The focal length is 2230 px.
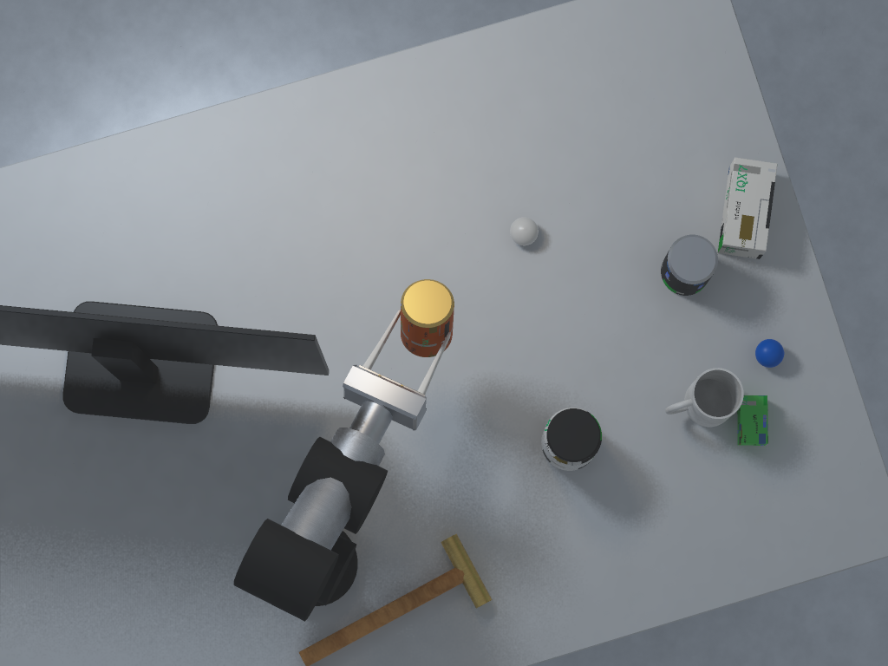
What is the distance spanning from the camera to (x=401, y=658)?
3280mm

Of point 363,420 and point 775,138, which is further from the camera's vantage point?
point 775,138

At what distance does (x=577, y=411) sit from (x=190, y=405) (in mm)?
583

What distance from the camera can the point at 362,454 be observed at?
3.005 meters

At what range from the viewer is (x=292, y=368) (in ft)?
10.529

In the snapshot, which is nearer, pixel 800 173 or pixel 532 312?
pixel 532 312

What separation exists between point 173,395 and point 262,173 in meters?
0.363

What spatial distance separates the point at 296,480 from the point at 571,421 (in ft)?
1.474

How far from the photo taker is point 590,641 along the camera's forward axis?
3.283 m

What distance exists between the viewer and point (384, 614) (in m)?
3.264

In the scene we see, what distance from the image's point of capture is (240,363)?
3.207m

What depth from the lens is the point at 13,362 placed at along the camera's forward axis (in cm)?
334.4

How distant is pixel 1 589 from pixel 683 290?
110.4 cm

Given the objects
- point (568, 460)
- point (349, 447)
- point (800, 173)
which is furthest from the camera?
point (800, 173)

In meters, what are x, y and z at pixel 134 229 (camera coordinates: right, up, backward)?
(-0.468, 0.157, -3.374)

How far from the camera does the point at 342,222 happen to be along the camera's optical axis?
3.375 m

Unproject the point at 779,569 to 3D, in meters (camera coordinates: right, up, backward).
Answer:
(0.496, -0.350, -3.299)

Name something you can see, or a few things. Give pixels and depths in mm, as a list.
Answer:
- ball (524, 231): 3330 mm
